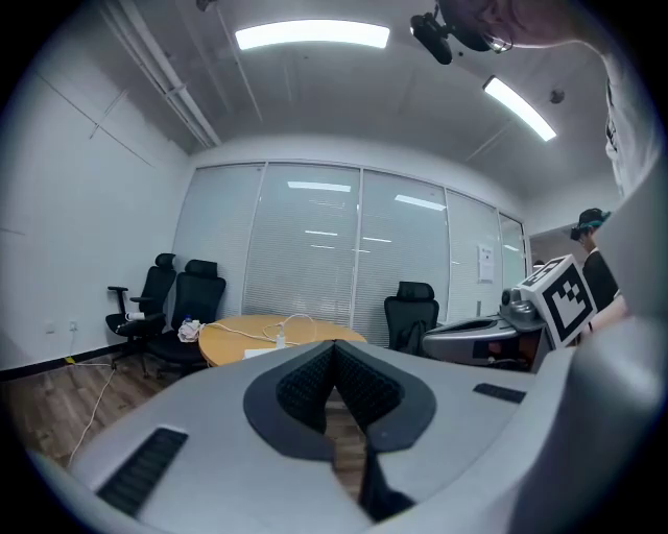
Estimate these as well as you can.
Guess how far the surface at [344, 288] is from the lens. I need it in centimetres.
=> About 143.6 cm
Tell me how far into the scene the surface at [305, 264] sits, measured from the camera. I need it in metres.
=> About 1.449 m
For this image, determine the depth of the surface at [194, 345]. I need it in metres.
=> About 0.928 m
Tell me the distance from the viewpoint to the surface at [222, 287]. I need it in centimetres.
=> About 132.9 cm
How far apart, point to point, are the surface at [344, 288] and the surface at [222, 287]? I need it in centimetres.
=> About 117.5 cm
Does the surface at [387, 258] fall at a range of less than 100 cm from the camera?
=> No
